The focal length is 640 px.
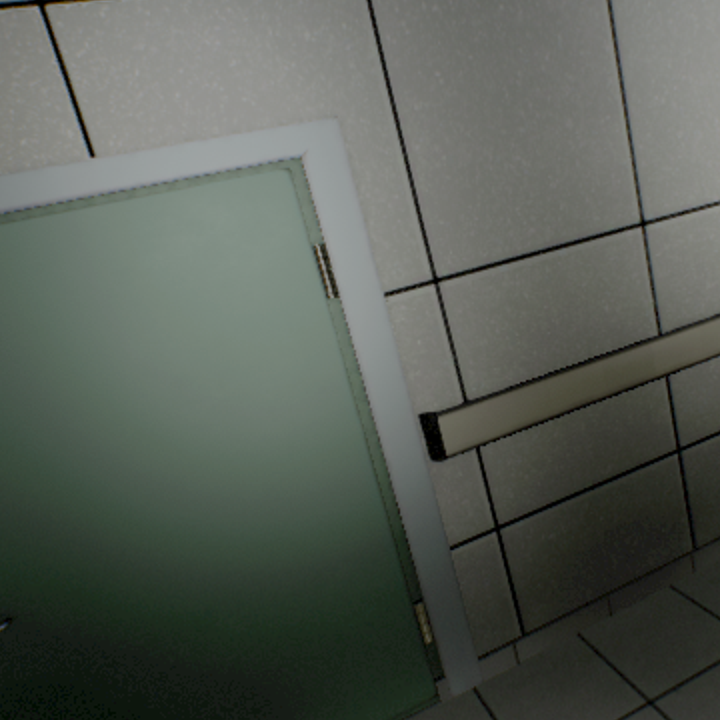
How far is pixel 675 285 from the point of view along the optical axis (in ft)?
8.24

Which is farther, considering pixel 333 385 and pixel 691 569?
pixel 691 569

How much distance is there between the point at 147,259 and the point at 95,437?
56 centimetres

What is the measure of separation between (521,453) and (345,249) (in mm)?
1036

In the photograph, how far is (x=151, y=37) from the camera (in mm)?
1983

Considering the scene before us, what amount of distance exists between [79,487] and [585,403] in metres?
1.77

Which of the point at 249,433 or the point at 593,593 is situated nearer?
the point at 249,433

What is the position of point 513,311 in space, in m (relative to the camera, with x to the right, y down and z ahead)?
(0.59, -0.18, 2.36)

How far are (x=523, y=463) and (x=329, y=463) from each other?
2.53 feet

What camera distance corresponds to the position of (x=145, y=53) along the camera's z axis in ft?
6.52

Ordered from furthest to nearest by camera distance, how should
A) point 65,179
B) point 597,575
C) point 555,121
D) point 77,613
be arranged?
point 597,575 > point 555,121 > point 77,613 > point 65,179

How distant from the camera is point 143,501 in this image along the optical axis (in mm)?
2132

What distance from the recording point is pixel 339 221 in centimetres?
215

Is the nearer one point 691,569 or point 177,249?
point 177,249

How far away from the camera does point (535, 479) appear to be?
2.47 metres

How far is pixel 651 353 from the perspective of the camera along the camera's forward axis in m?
2.47

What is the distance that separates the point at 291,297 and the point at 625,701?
186cm

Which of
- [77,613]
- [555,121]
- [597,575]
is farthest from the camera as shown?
[597,575]

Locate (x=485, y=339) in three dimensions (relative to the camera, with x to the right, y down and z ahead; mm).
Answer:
(478, -76, 2344)

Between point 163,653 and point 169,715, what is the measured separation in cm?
23

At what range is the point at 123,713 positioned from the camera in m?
2.21

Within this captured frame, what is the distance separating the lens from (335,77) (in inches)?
82.9

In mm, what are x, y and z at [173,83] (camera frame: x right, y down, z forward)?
(-524, -808, 2010)
